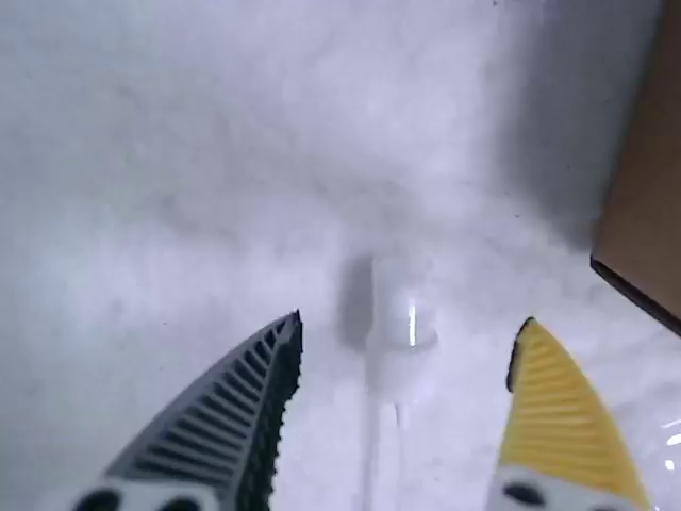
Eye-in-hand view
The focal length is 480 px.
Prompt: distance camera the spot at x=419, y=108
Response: 140 mm.

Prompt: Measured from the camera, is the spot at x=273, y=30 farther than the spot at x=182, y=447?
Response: Yes.

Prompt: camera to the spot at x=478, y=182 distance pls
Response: 147 mm.

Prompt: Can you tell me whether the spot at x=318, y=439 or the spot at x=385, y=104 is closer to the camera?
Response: The spot at x=385, y=104.

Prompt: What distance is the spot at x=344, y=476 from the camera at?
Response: 177 mm.

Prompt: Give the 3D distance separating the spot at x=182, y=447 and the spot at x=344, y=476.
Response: 108 mm.

